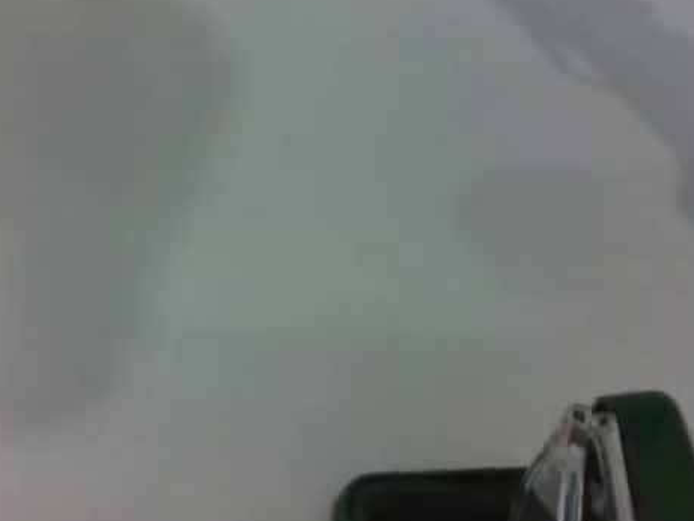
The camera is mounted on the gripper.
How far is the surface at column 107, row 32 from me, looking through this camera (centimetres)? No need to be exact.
It's about 33 cm away.

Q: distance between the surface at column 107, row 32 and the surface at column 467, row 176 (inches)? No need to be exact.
Somewhere around 6 in.

